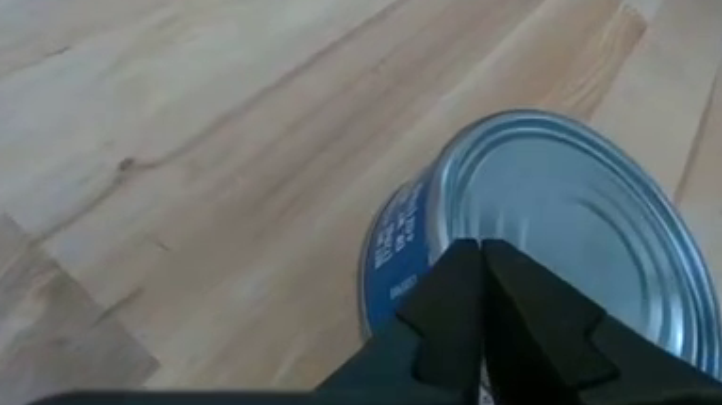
**Which of these two is further from the camera: the surface at (474, 366), the surface at (670, 300)?
A. the surface at (474, 366)
B. the surface at (670, 300)**
B. the surface at (670, 300)

**The surface at (23, 106) from the surface at (474, 366), distance?
A. 52 mm
B. 25 mm
C. 110 mm
D. 12 mm**
C. 110 mm

**camera to the surface at (225, 368) distance pls
A. 124 mm
B. 194 mm
C. 79 mm
D. 51 mm**
A. 124 mm

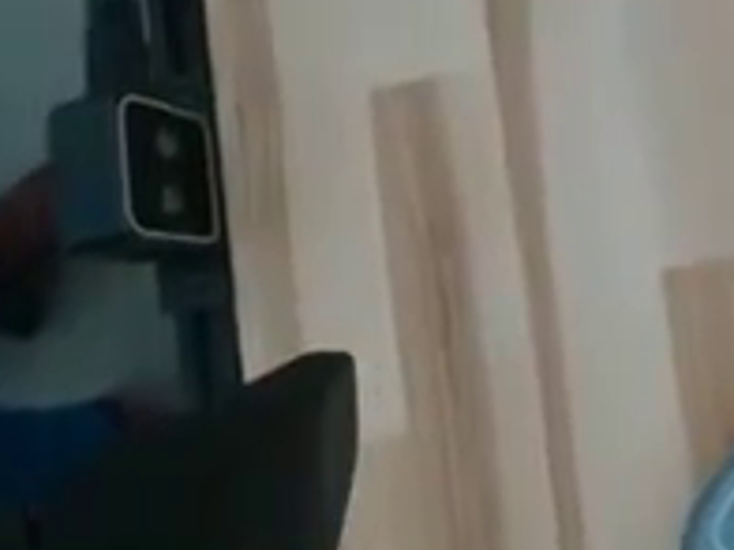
**Which of these two is further from the camera: the surface at (496, 95), the surface at (73, 514)?
A. the surface at (73, 514)
B. the surface at (496, 95)**
B. the surface at (496, 95)

**The surface at (586, 405) from the surface at (162, 536), distance?
A. 146 mm
B. 303 mm
C. 627 mm
D. 71 mm**
B. 303 mm

**camera to the surface at (586, 405) distance pls
A. 139 mm
B. 85 mm
C. 226 mm
D. 369 mm**
D. 369 mm

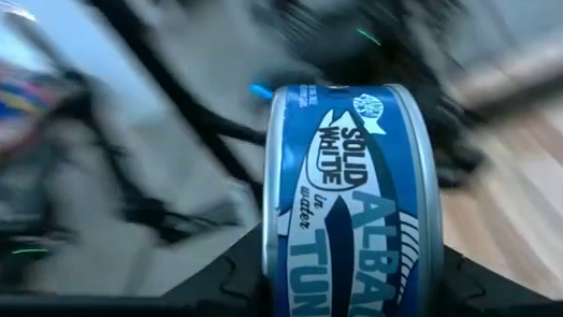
**Which of these two is further from the camera: the surface at (22, 33), the surface at (142, 55)?
A. the surface at (22, 33)
B. the surface at (142, 55)**
A. the surface at (22, 33)

**The surface at (141, 46) from the surface at (6, 24), distance?
A. 1452 mm
B. 3139 mm
C. 2135 mm**
B. 3139 mm

**camera to the surface at (294, 313) distance pls
A. 71 mm
B. 34 mm
C. 148 mm**
A. 71 mm

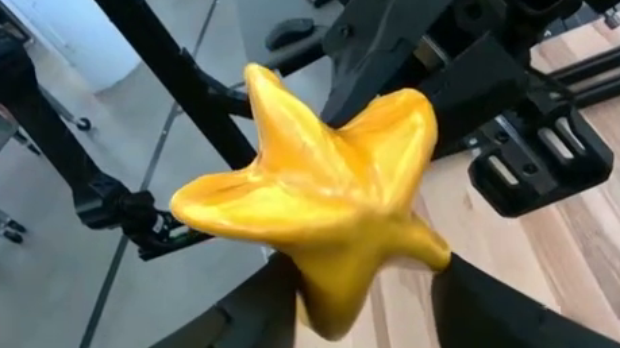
**Which of these two is further from the camera: the surface at (449, 54), the surface at (116, 162)?
A. the surface at (116, 162)
B. the surface at (449, 54)**
A. the surface at (116, 162)

**The surface at (123, 158) from the surface at (449, 54), distance?
A. 3366 mm
B. 6738 mm
C. 13486 mm**
A. 3366 mm

**camera to the surface at (472, 57) distance pls
A. 164 mm
B. 95 mm**
A. 164 mm

